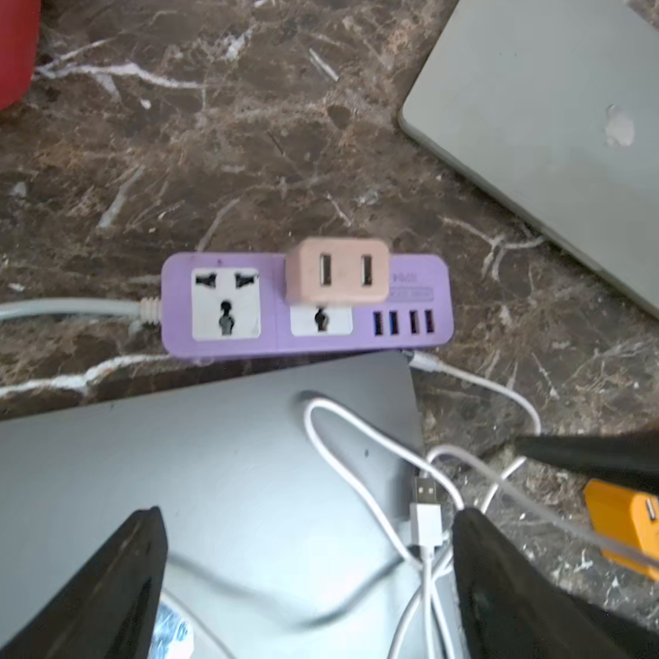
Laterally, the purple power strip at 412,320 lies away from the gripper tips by 62 millimeters right.
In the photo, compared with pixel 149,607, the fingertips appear higher.
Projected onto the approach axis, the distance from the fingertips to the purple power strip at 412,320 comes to 135 millimeters.
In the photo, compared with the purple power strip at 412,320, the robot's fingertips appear lower.
